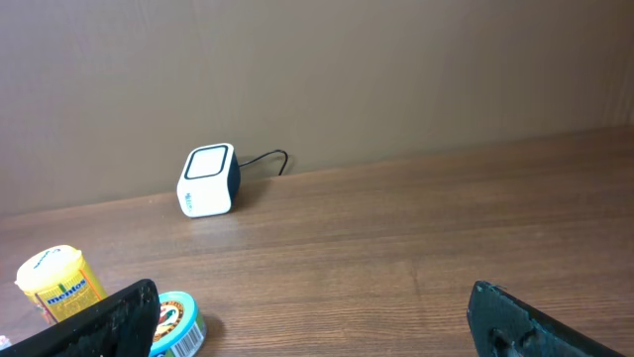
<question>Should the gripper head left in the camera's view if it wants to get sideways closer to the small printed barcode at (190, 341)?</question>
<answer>yes</answer>
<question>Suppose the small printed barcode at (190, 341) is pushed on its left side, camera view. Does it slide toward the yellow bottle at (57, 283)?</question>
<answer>no</answer>
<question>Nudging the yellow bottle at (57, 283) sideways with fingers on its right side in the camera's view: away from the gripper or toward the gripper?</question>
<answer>away from the gripper</answer>
